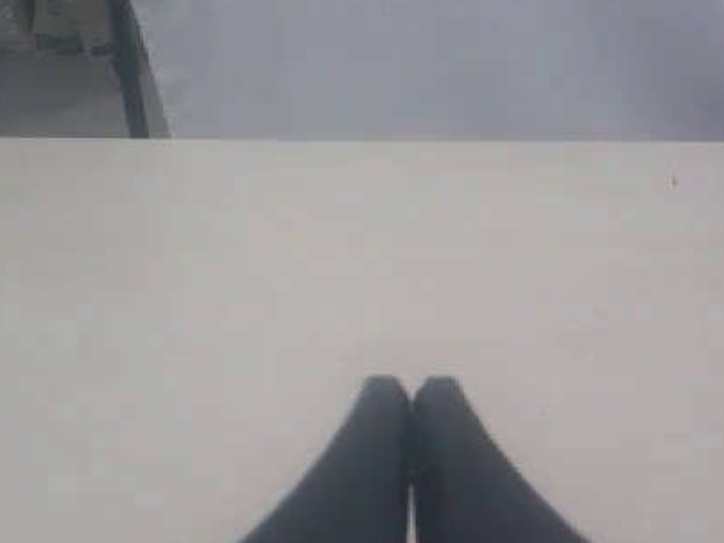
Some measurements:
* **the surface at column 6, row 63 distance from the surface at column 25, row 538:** 235.0cm
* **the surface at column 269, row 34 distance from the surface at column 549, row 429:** 59.4cm
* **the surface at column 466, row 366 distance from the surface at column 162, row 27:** 58.7cm
